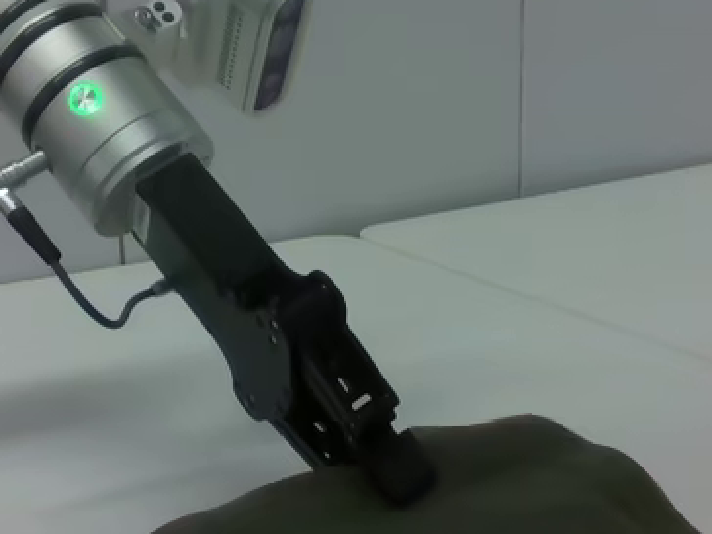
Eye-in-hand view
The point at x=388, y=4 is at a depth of 97.1 centimetres.
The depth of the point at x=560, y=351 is 68.3 centimetres.
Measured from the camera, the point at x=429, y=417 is 59.4 centimetres away.
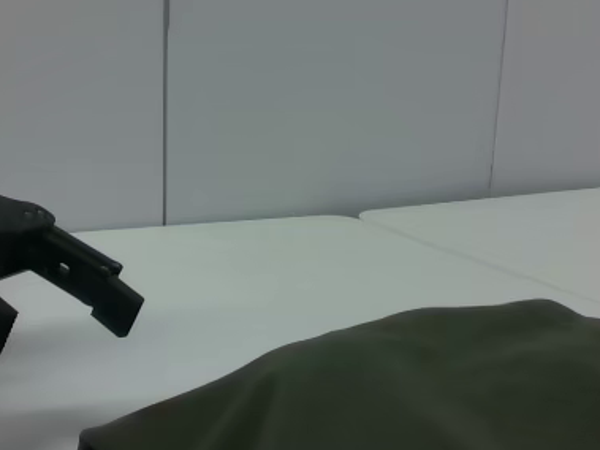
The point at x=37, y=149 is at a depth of 80.7 centimetres.
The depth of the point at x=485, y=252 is 82.7 centimetres.
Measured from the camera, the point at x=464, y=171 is 105.1 centimetres away.
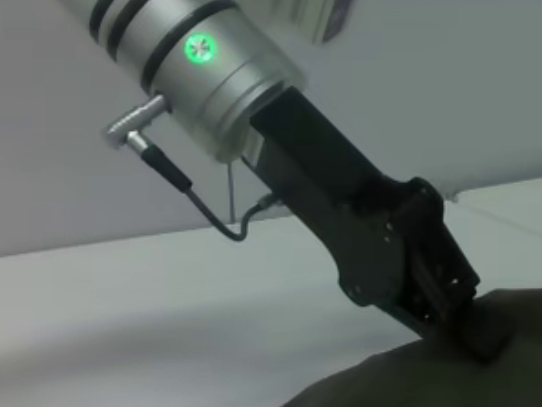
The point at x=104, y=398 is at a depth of 58.9 centimetres.
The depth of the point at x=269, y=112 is 52.4 centimetres.
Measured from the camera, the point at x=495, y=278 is 73.6 centimetres away.
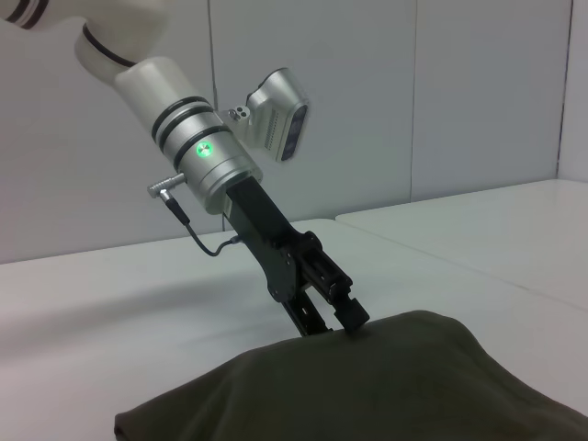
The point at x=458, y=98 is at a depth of 108.0 centimetres.
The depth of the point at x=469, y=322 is 53.7 centimetres.
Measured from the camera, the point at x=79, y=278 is 69.9 centimetres away.
